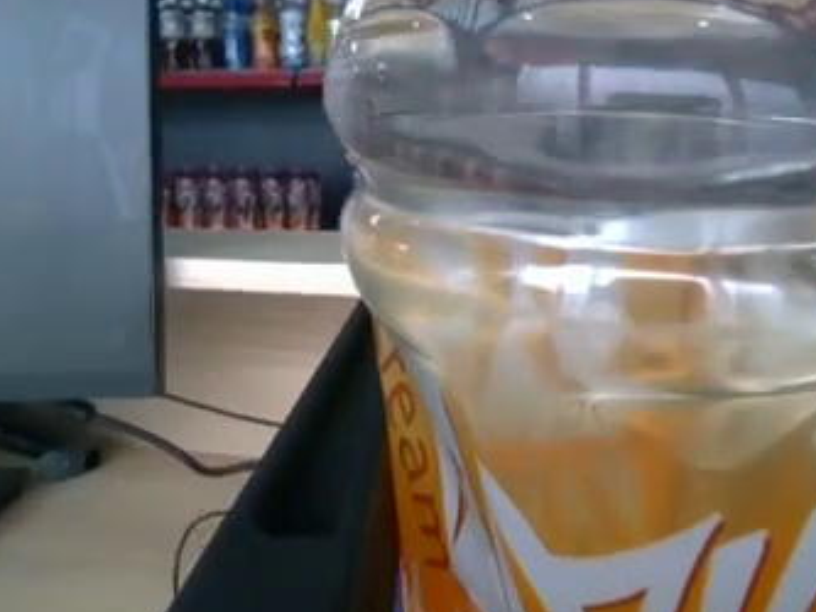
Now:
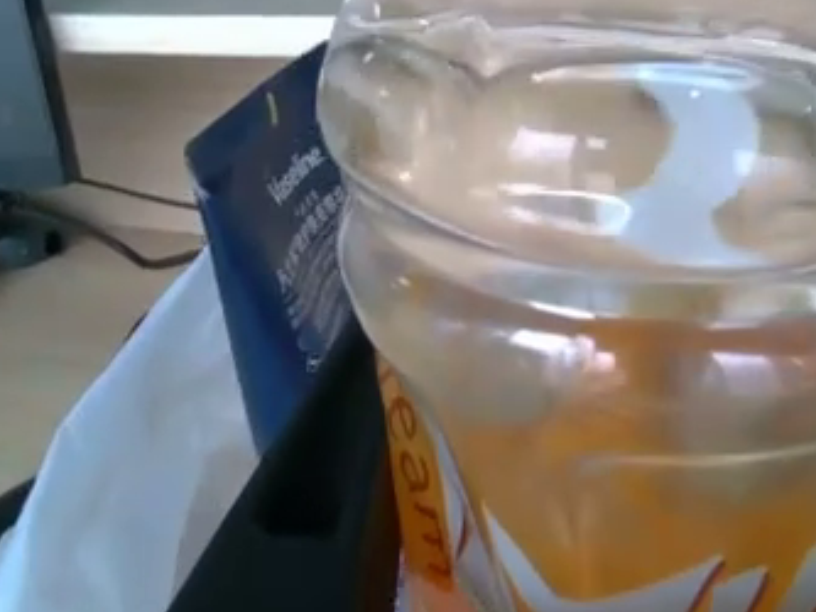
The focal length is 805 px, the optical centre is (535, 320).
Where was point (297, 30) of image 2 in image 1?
hidden
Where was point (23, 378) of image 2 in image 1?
[68, 579]
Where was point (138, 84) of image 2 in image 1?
[210, 319]
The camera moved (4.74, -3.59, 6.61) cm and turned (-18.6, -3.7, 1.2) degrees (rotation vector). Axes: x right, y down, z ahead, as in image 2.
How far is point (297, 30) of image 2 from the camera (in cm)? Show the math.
Same point in image 1: hidden, so can't triangulate
Depth by eye: about 34.5 cm
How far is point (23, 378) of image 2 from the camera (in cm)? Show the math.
Same point in image 1: (68, 579)
Lens distortion: small
Without the rotation = (68, 579) rotated by (18.6, 3.7, -1.2) degrees = (158, 314)
Shift in x = 158 - 23 = 135 px
Pixels from centre = 158 - 535 = -377 px
Depth = (focal length * move right - pixels from centre * move ahead) / shift = (805 * 4.74 - (-377) * 6.61) / 135 = (3815.7 - (-2491.97)) / 135 = 6307.67 / 135 = 46.7 cm
